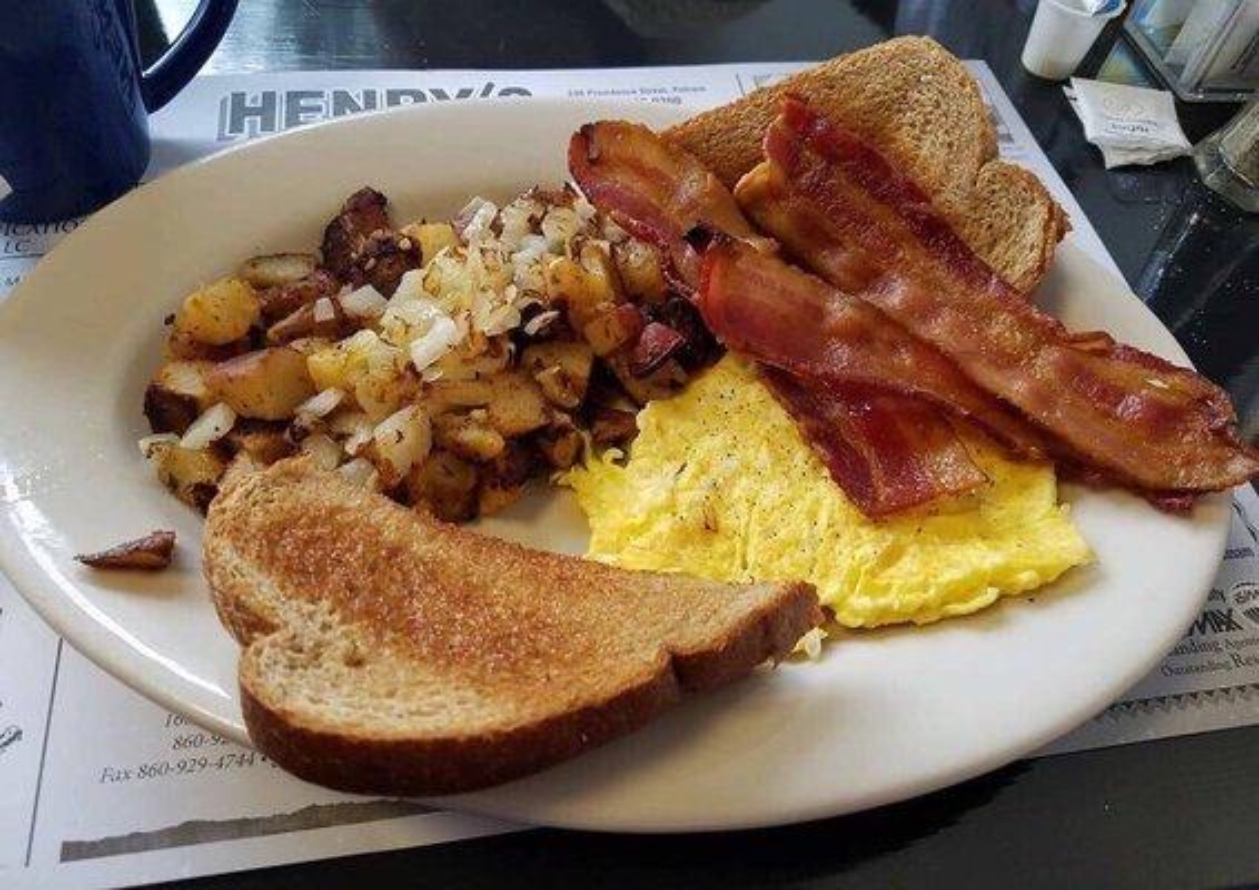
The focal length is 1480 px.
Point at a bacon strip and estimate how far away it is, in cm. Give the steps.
Position in the image: (819, 410)
Opposite edges: (583, 130), (966, 490)
Span in pixels = sqrt((966 - 583)**2 + (490 - 130)**2) = 526 px
True span ~ 13.2 cm
Depth = focal length * true span / span in pixels = 1480 * 13.2 / 526 = 37.1 cm
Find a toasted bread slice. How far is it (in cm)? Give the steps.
Position in the image: (454, 637)
Opposite edges: (219, 610), (784, 655)
Span in pixels = sqrt((784 - 219)**2 + (655 - 610)**2) = 567 px
True span ~ 11.9 cm
Depth = focal length * true span / span in pixels = 1480 * 11.9 / 567 = 31.1 cm
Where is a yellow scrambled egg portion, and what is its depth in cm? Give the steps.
Position in the image: (801, 521)
Opposite edges: (570, 472), (1086, 561)
Span in pixels = sqrt((1086 - 570)**2 + (561 - 472)**2) = 524 px
True span ~ 12.7 cm
Depth = focal length * true span / span in pixels = 1480 * 12.7 / 524 = 35.9 cm
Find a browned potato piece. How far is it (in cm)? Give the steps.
Position in the image: (263, 383)
Opposite edges: (210, 386), (312, 383)
Span in pixels = sqrt((312 - 210)**2 + (386 - 383)**2) = 102 px
True span ~ 2.5 cm
Depth = focal length * true span / span in pixels = 1480 * 2.5 / 102 = 36.3 cm
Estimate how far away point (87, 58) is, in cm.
39.9
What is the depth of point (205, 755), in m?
0.322
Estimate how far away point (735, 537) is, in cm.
35.8
